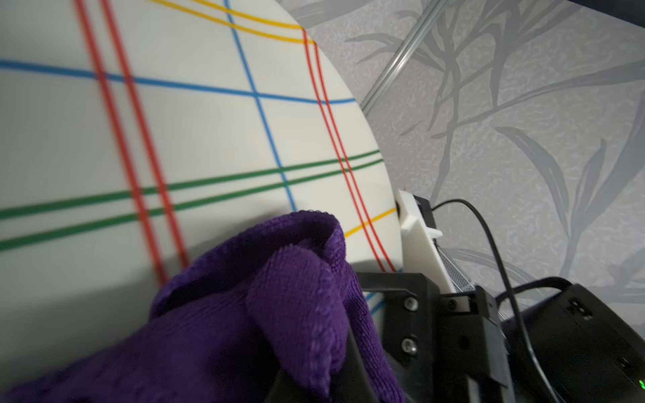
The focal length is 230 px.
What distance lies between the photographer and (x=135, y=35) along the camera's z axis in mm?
91

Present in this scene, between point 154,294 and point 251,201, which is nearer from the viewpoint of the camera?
point 154,294

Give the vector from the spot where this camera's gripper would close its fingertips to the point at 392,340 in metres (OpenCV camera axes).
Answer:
(0.040, 0.023, 0.032)

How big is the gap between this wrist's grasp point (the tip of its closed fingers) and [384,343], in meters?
0.056

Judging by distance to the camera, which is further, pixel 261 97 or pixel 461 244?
pixel 461 244

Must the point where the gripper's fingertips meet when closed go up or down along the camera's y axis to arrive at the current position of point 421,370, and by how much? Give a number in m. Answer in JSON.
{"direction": "down", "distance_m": 0.029}

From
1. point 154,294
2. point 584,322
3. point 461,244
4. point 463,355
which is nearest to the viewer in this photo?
point 154,294

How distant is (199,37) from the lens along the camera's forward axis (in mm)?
108

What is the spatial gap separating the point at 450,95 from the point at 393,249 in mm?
623

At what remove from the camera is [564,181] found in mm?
491

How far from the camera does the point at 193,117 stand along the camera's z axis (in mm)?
98

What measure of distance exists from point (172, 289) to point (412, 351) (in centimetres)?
11.4

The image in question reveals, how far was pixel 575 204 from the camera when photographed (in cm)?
48.0

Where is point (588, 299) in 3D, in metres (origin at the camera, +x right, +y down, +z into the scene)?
(0.163, 0.056, 0.137)

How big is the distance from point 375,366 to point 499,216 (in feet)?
2.122

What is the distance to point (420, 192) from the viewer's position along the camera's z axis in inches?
26.21

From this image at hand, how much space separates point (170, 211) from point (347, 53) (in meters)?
0.620

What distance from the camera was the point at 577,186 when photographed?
0.479 m

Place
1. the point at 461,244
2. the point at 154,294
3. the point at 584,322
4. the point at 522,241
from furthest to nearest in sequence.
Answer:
the point at 461,244 > the point at 522,241 > the point at 584,322 > the point at 154,294

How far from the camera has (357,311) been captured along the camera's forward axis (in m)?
0.086

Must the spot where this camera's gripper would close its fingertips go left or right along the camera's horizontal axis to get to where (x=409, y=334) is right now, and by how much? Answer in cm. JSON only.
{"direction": "right", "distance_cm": 4.7}

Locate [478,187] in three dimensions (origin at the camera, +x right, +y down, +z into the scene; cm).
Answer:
(40.6, -3.1, 58.2)

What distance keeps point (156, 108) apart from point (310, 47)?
113 millimetres

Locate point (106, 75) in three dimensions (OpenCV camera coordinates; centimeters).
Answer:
(-7.8, -4.3, 8.2)

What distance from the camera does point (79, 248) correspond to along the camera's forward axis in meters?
0.069

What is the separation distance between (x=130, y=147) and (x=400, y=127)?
0.719 metres

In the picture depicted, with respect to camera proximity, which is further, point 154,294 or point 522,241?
point 522,241
